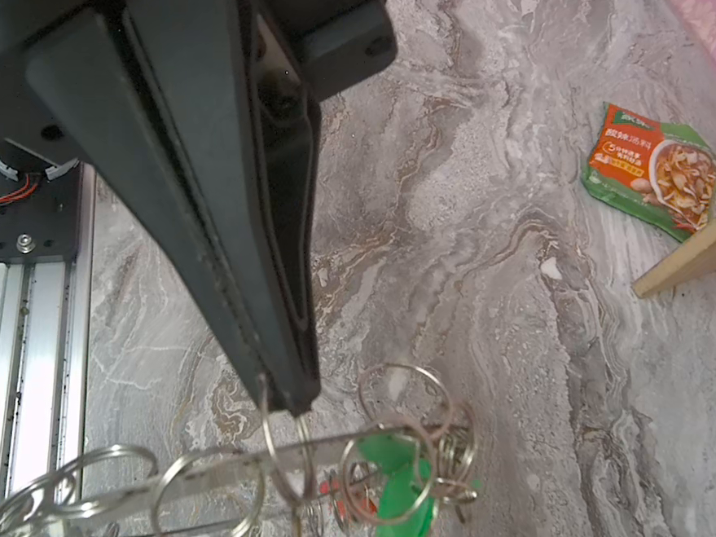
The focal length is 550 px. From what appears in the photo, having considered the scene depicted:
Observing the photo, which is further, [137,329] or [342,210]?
[342,210]

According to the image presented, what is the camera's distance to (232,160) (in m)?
0.098

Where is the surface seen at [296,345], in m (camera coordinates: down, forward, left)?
(0.014, 0.107, 0.013)

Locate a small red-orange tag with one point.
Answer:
(368, 503)

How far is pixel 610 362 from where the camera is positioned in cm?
47.6

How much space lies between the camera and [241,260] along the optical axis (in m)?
0.100

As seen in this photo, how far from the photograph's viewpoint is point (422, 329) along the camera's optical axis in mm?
450

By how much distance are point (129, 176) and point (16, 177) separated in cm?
40.3

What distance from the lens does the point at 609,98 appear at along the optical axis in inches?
25.31

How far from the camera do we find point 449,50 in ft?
2.054

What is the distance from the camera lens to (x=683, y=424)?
0.464m

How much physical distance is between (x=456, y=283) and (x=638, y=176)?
23.1cm

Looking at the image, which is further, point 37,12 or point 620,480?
point 620,480

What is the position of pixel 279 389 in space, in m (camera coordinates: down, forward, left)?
(0.022, 0.105, 0.016)

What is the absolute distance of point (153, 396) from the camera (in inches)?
14.71

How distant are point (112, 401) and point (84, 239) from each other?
0.425ft

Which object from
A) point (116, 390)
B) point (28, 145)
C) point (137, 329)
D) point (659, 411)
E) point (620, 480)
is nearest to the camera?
point (28, 145)

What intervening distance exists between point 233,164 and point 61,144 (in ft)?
0.210
